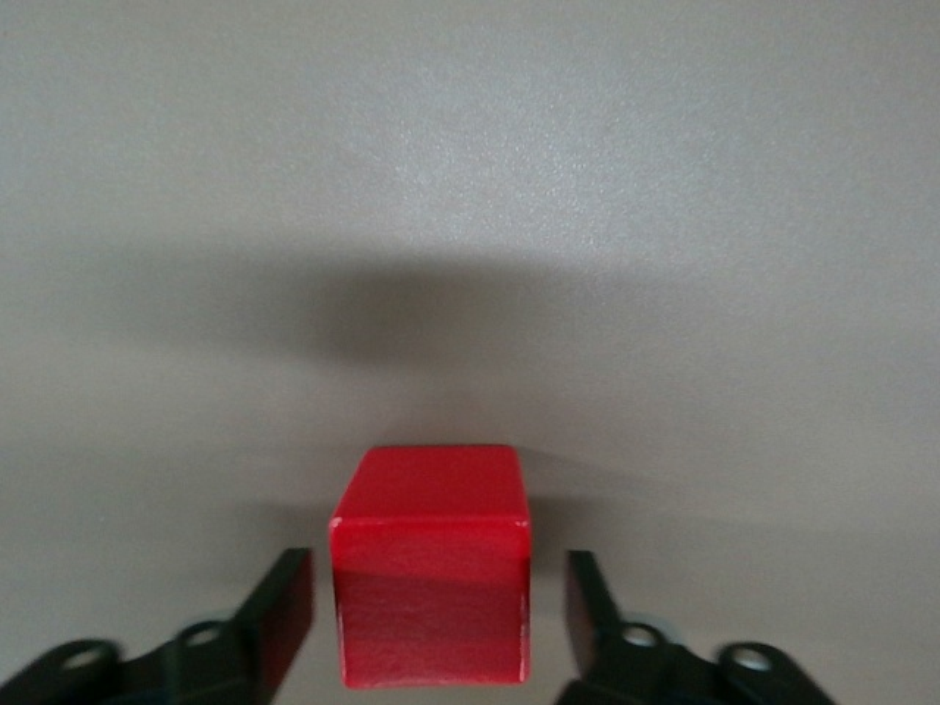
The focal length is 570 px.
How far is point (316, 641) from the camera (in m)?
0.198
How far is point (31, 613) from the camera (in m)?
0.195
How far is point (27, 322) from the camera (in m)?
0.175
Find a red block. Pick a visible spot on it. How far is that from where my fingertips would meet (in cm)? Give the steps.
Where the fingertips would meet: pixel (438, 574), depth ≈ 16.4 cm
Red block: pixel (429, 525), depth ≈ 14.1 cm
Forward = object depth - fingertip depth = 14.1 - 16.4 = -2.3 cm
Right of the fingertips ≈ -0.1 cm
Down from the fingertips ≈ -2.1 cm
Distance = √(forward² + right² + down²) = √((-2.3)² + (-0.1)² + (-2.1)²) = 3.1 cm
